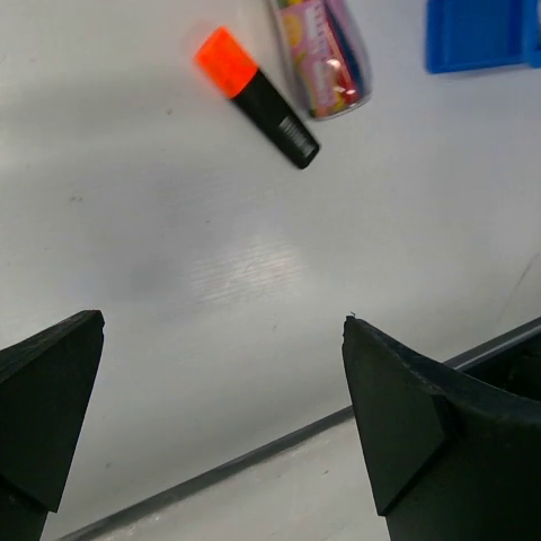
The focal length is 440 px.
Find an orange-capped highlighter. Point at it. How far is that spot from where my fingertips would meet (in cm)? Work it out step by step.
Where the fingertips would meet: pixel (219, 324), depth ≈ 14.9 cm
Orange-capped highlighter: pixel (221, 56), depth ≈ 26.4 cm
Ahead = object depth - fingertip depth = 26.4 - 14.9 = 11.5 cm
Right of the fingertips ≈ -0.4 cm
Down from the fingertips ≈ -14.7 cm
Distance = sqrt(ahead^2 + right^2 + down^2) = sqrt(11.5^2 + (-0.4)^2 + (-14.7)^2) = 18.7 cm
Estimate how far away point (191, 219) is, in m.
0.30
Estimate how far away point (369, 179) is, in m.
0.35
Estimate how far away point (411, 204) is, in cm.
38.3
